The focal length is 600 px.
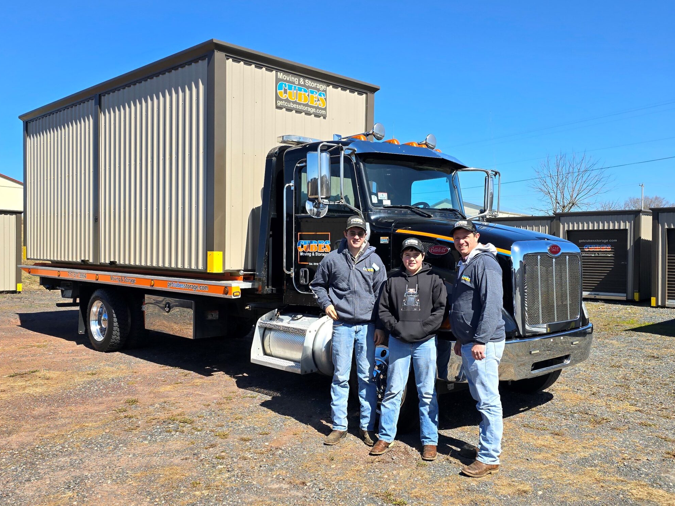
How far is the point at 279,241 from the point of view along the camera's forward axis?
22.4 ft

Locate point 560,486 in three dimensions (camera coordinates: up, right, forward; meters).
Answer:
(-1.63, 1.55, 4.11)

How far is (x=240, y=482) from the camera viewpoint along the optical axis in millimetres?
4258

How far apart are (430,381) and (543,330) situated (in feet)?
4.09

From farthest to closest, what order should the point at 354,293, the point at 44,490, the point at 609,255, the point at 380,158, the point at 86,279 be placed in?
the point at 609,255, the point at 86,279, the point at 380,158, the point at 354,293, the point at 44,490

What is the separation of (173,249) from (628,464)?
5.49 meters

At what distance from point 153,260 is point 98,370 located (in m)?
1.62

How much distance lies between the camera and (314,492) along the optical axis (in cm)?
405

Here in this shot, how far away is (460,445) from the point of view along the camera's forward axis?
4.99m

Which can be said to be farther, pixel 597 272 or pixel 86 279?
pixel 597 272

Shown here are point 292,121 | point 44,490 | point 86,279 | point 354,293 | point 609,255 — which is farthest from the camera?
point 609,255

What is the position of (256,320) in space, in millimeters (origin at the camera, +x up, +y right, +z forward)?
(-823, -985, 7365)

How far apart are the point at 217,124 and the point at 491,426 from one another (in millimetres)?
4370

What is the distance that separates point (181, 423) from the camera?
18.5ft

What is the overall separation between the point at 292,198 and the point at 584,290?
13742 mm

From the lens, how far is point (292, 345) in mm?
6121

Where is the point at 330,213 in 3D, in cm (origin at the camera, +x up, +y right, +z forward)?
(40, -7, 615)

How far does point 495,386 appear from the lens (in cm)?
441

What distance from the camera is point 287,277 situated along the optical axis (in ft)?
21.8

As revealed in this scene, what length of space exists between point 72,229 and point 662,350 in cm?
962

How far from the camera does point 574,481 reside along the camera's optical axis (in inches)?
166

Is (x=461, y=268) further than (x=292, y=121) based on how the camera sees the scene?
No
